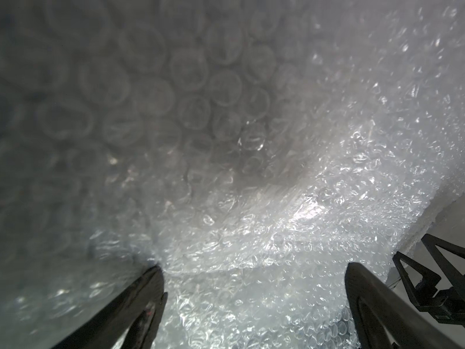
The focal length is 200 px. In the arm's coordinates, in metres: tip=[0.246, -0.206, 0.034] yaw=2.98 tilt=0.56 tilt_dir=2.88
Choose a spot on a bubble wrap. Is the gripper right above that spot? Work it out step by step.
Bubble wrap: at (248, 143)
Going straight down, the gripper lands at: (237, 249)
Error right in the image ≈ 0.008 m
Error up in the image ≈ 0.059 m
Image right, in the arm's axes = (cos(yaw), sin(yaw)) = (cos(2.98), sin(2.98)) = (-0.987, 0.161)
Image up, in the arm's axes = (-sin(yaw), cos(yaw)) = (-0.161, -0.987)
Move = error right × image right + error up × image up = 0.008 × (-0.987, 0.161) + 0.059 × (-0.161, -0.987) = (-0.017, -0.057) m
Goal = tip + move = (0.246, -0.206) + (-0.017, -0.057) = (0.229, -0.263) m
Distance to move = √((-0.017)² + (-0.057)²) = 0.059 m
Lined up (within 0.02 m)? 0.059 ≥ 0.02, so no
